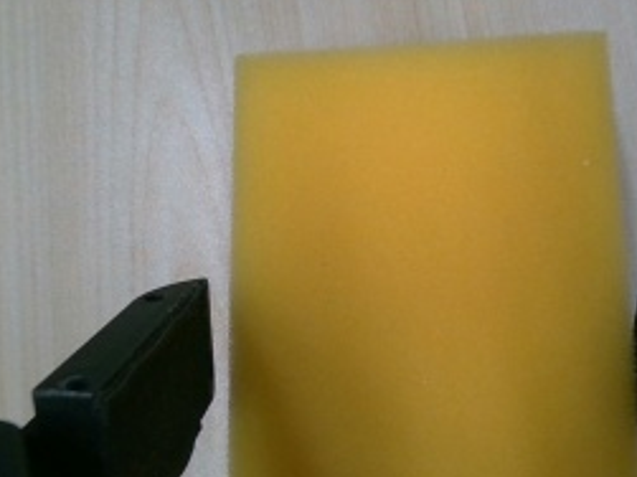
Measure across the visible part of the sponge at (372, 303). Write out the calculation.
True size ≈ 6.5 cm
Edges: (232, 303), (625, 303)
Size in the image = 625 − 232 = 393 px
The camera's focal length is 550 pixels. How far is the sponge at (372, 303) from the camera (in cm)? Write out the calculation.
Depth = focal length × true size ÷ size in the image = 550 × 6.5 ÷ 393 = 9.1 cm
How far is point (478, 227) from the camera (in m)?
0.094
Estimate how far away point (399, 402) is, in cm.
9.1
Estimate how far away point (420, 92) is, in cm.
9.9
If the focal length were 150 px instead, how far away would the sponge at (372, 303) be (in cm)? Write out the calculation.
Depth = focal length × true size ÷ size in the image = 150 × 6.5 ÷ 393 = 2.5 cm
